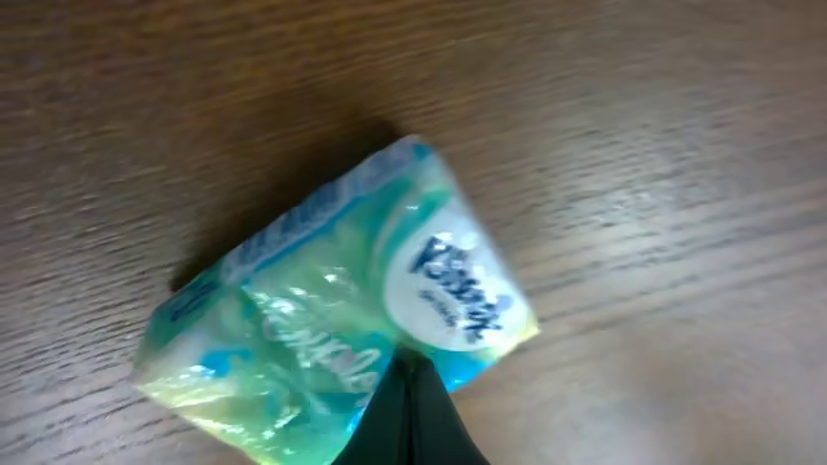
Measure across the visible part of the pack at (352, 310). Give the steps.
Actual size ≈ 7.1 cm
Edge pixels: (182, 416), (483, 229)
Size in the image = √((483 - 182)² + (416 - 229)²) = 354 px
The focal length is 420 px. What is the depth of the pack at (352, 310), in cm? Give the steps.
Depth = focal length · actual size / size in the image = 420 · 7.1 / 354 = 8.4 cm
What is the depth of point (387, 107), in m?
0.094
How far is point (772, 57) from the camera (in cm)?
10.7
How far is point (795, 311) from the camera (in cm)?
15.4
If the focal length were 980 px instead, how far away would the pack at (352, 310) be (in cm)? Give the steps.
Depth = focal length · actual size / size in the image = 980 · 7.1 / 354 = 19.7 cm
